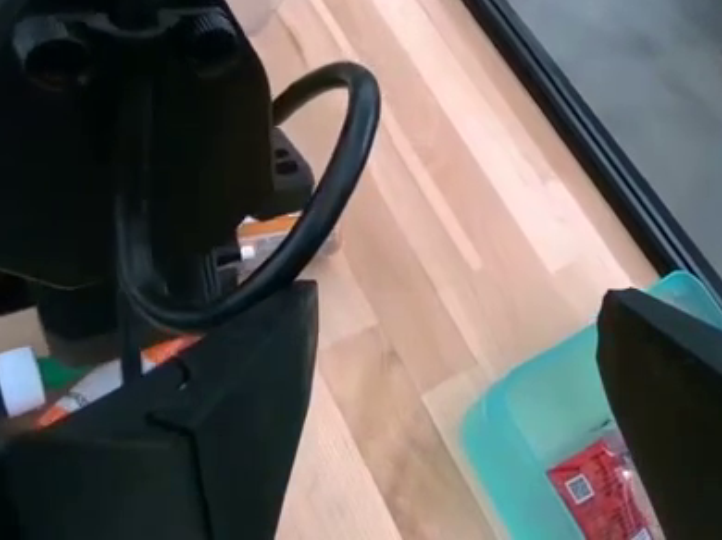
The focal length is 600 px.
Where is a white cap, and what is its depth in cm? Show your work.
Location: (19, 374)
Endpoints: (11, 350), (27, 411)
Span in pixels = sqrt((27 - 11)**2 + (411 - 350)**2) = 63 px
Actual span ~ 2.7 cm
Distance from the camera = focal length * actual span / span in pixels = 600 * 2.7 / 63 = 25.7 cm
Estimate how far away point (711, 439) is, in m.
0.07
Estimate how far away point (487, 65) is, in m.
0.54
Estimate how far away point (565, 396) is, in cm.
37.0
